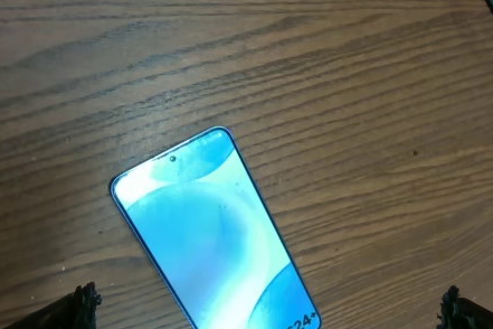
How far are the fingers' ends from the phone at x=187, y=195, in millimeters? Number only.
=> 127
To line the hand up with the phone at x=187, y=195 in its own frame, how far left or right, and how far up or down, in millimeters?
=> left: 48; down: 26
